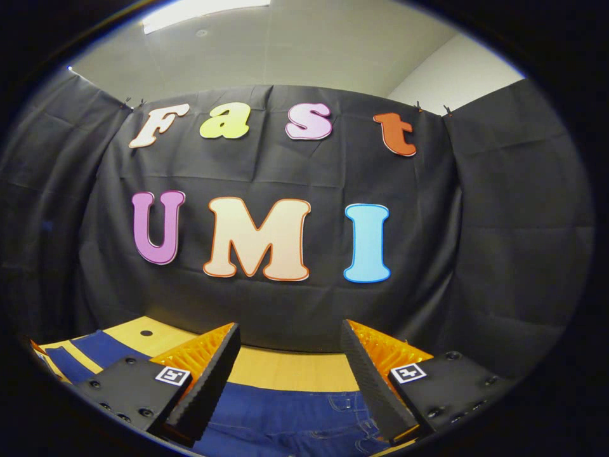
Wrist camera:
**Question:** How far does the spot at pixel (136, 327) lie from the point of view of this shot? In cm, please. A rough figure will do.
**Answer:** 55 centimetres

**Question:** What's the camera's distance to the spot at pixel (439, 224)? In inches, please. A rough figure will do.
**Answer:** 28 inches

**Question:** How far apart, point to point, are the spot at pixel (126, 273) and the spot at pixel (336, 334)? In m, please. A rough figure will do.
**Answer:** 0.91 metres

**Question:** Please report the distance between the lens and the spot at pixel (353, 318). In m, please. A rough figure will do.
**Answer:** 0.62 metres

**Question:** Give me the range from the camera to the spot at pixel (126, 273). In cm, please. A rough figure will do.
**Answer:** 61 centimetres

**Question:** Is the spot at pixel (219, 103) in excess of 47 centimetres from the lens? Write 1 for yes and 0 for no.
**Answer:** 1

